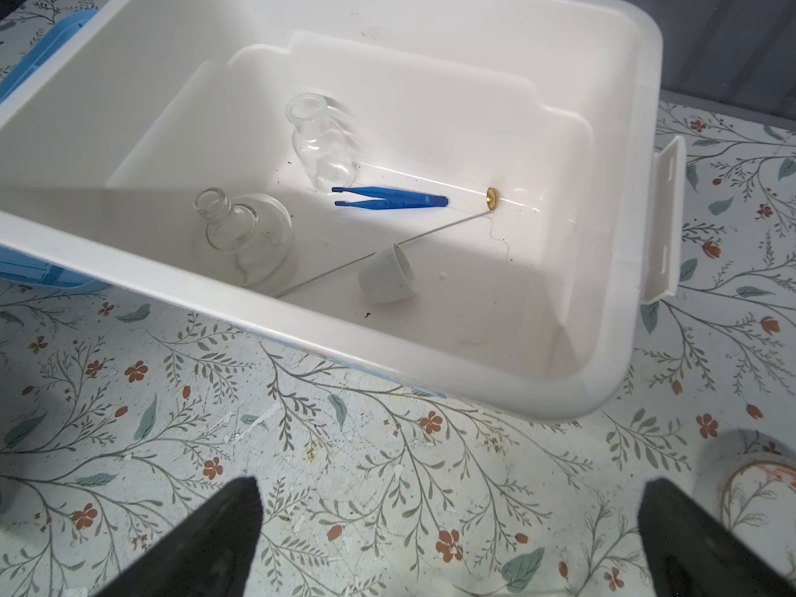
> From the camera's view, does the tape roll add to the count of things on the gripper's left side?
No
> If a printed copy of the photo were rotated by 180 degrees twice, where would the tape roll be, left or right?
Right
